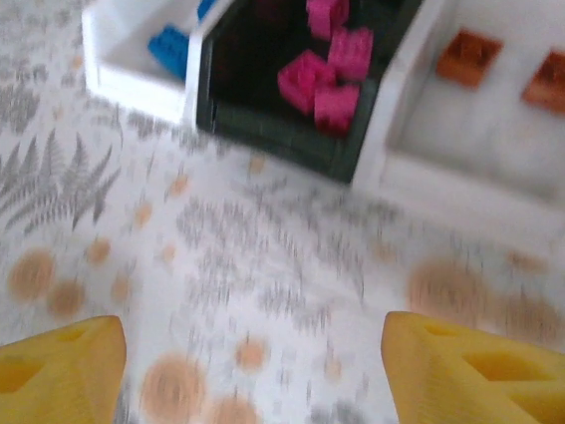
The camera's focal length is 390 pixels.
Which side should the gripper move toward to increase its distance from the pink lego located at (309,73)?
left
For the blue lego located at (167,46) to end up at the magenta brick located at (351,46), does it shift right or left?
right
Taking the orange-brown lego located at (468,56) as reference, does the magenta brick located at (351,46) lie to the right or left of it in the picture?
left
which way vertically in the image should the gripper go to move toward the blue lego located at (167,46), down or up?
up
